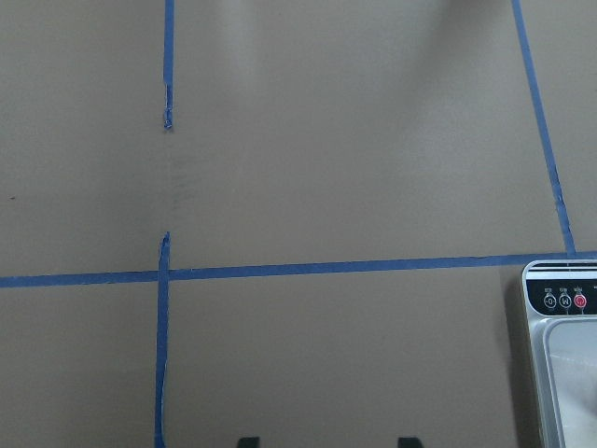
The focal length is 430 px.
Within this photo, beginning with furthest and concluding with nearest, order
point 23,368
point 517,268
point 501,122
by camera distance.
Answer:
point 501,122
point 517,268
point 23,368

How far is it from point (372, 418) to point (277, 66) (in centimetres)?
36.3

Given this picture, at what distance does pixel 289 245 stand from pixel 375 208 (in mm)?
94

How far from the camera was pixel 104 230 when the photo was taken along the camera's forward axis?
41.2 cm

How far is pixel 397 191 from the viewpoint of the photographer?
0.439 metres

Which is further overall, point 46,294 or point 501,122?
point 501,122

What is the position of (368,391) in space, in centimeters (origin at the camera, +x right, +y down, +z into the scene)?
(6.3, 14.8, 39.0)

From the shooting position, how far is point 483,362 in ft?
1.320

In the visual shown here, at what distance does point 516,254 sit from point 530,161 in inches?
4.05

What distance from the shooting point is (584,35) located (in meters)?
0.500

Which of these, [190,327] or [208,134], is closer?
[190,327]

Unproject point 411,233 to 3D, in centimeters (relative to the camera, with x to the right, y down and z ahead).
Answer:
(11.2, 0.7, 42.9)

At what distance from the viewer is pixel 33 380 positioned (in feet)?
1.232

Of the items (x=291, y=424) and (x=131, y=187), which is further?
(x=131, y=187)

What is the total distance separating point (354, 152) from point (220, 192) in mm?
143

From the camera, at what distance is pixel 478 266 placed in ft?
1.395

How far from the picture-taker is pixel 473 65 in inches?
18.95

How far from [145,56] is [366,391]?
40.3cm

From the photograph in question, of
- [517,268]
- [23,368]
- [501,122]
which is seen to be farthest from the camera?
[501,122]

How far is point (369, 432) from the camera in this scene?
0.382m

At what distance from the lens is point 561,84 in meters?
0.482

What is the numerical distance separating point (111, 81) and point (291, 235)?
0.248m

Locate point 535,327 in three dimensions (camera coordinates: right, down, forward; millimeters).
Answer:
(215, 91, 393)
